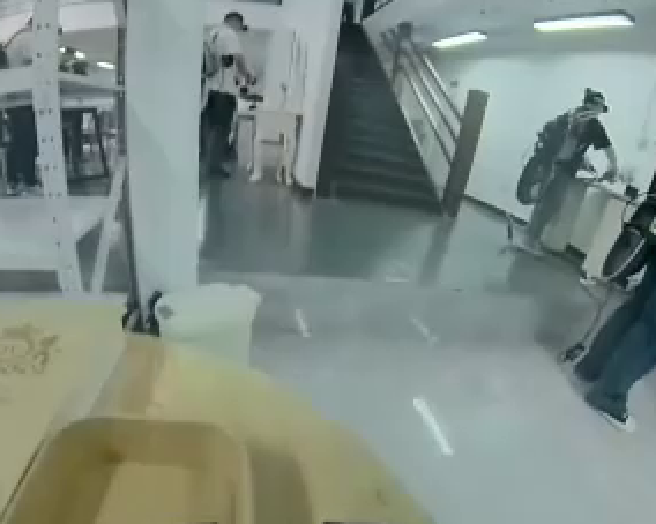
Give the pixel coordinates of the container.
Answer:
(142, 474)

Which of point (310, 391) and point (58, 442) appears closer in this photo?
point (58, 442)

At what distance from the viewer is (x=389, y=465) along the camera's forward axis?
1.03 metres

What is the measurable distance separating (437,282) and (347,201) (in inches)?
65.40

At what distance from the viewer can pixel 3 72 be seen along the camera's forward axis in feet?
1.74

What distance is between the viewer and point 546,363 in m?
1.85

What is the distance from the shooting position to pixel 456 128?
3.76 metres

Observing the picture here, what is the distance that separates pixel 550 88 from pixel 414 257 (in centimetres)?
338.3

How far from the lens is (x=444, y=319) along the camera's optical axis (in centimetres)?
184.0

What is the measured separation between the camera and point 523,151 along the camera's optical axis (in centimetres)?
423.1

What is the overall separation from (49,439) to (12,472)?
0.03 m

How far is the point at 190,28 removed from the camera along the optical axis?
1010mm

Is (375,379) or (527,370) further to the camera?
(527,370)

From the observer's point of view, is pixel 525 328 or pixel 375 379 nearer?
pixel 375 379

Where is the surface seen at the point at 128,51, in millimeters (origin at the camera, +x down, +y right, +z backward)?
(-686, -584, -933)

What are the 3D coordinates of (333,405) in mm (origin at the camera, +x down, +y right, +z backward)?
(543, 32, -1252)

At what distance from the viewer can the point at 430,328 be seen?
184.0 centimetres

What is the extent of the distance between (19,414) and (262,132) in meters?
3.77
